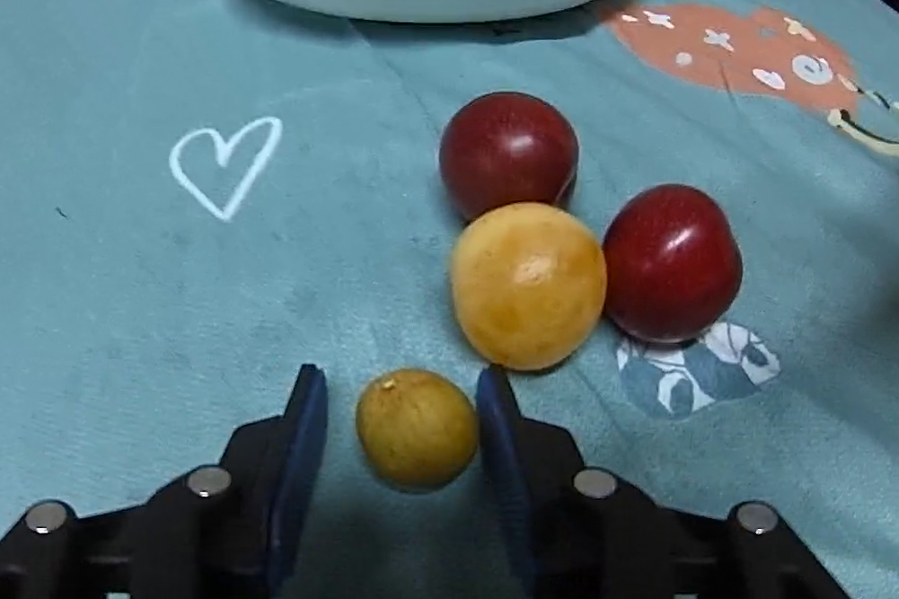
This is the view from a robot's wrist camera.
I need the actual distance from the small yellow fruit at pixel x=416, y=423 to the teal patterned cloth at pixel x=62, y=241, not the on-screen one. No need to be exact.
14 cm
Which one is closer up, the small yellow fruit at pixel x=416, y=423 or the teal patterned cloth at pixel x=62, y=241?
The small yellow fruit
